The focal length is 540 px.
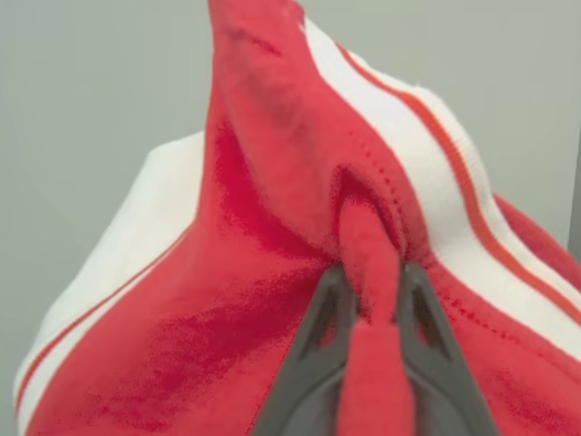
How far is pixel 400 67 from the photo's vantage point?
1.877 feet

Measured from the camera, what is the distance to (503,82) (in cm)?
58.9

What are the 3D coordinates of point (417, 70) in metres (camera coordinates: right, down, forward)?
(0.137, -0.159, 0.575)

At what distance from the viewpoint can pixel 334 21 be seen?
0.545 metres

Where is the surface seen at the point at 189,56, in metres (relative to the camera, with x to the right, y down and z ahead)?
(-0.097, -0.157, 0.548)

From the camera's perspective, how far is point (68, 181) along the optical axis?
1.930 ft

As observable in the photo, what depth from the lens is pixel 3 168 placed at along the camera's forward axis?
57.6 centimetres

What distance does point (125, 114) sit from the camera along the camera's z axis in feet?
1.852

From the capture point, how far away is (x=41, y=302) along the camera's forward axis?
0.645m

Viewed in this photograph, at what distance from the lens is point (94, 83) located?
0.550 meters

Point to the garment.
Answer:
[171, 424]
